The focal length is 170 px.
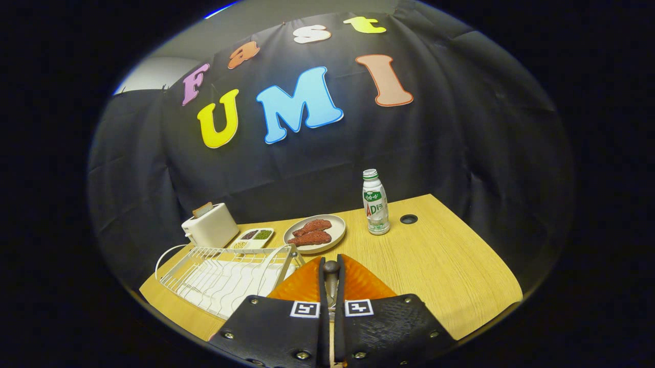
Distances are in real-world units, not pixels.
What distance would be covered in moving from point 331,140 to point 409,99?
1.144 ft

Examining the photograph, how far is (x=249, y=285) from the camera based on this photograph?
0.299m

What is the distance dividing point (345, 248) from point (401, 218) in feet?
0.668

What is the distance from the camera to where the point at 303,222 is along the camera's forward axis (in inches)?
22.40

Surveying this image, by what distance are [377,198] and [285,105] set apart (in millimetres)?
526

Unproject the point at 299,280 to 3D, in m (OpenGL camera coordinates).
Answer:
(-0.022, -0.068, -0.094)

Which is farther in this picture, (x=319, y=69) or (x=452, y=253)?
(x=319, y=69)

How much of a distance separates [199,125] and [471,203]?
142.9 cm

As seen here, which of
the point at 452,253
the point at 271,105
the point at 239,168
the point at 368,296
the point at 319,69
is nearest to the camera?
the point at 368,296

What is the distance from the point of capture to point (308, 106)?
0.546 meters

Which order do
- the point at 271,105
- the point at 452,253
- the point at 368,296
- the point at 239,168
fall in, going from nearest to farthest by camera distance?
the point at 368,296
the point at 452,253
the point at 271,105
the point at 239,168

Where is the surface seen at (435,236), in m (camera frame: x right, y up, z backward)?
(0.255, -0.129, -0.343)

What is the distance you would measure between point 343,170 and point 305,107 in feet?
1.030

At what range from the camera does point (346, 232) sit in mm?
484

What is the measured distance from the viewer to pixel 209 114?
596 mm

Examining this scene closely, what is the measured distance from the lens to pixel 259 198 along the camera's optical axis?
686 mm

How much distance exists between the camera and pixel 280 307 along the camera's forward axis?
59 mm

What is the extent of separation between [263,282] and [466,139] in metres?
0.890

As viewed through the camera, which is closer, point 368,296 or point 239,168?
point 368,296

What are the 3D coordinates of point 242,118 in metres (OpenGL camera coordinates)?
(-0.396, 0.363, -0.597)

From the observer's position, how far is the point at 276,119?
0.584 metres

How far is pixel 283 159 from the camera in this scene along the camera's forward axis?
62.6 cm

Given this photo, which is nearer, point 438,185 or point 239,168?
point 438,185
